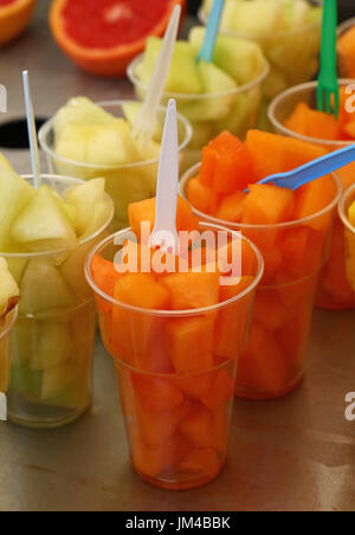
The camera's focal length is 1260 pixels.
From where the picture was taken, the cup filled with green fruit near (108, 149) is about 28.8 in away.
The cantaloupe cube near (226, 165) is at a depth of 26.5 in.
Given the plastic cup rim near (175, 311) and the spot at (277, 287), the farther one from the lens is the spot at (277, 287).
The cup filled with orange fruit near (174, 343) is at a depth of 23.8 in.
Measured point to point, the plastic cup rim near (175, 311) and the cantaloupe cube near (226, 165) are 4.4 in apart.
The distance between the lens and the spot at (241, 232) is 26.3 in.
